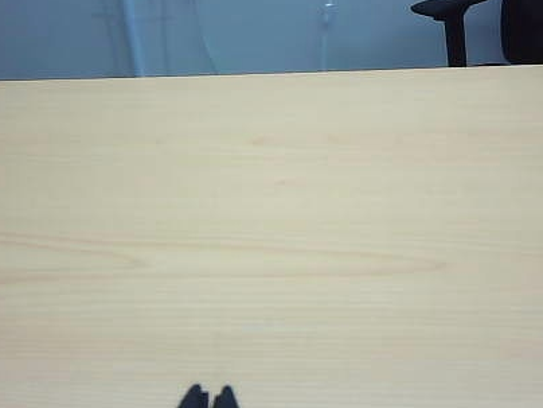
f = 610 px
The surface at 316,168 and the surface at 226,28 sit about 1.482 meters from each other.
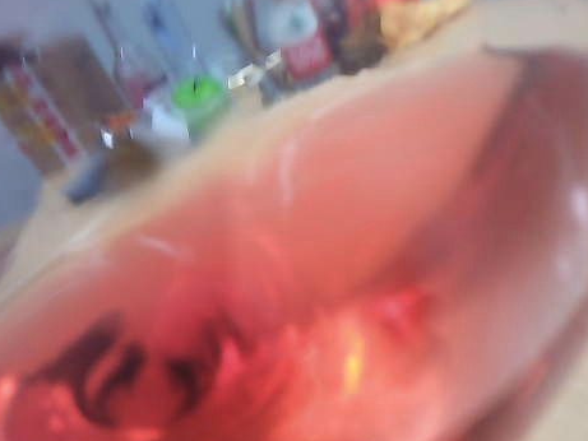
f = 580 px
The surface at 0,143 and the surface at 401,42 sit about 0.767 meters from each other.
